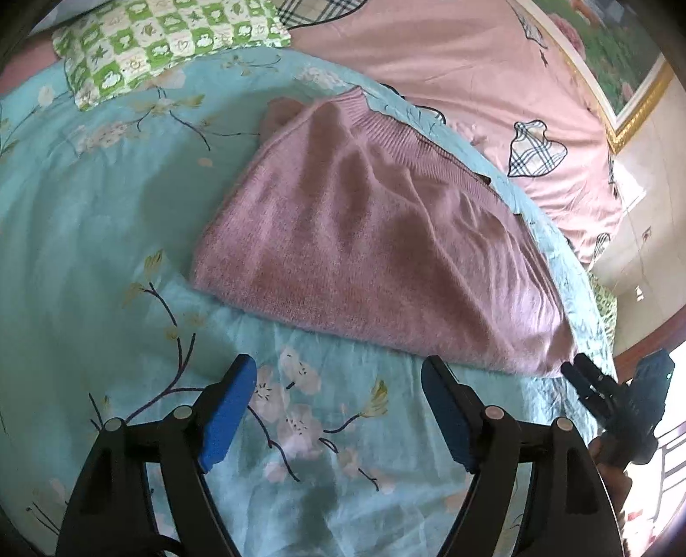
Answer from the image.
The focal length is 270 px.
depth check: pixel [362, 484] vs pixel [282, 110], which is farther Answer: Pixel [282, 110].
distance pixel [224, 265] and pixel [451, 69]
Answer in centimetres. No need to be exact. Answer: 53 centimetres.
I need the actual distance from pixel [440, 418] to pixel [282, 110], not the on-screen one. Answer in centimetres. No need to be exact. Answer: 30 centimetres.
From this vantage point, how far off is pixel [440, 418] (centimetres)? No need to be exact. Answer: 9 centimetres.
